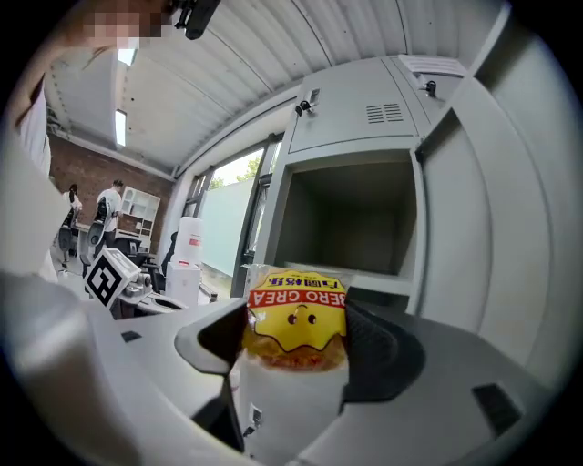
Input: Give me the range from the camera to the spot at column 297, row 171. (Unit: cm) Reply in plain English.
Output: The depth is 29.1 cm.
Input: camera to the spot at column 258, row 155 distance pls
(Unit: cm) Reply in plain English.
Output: Its depth is about 169.8 cm.
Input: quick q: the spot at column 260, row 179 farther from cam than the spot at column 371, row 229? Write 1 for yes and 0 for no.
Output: 1
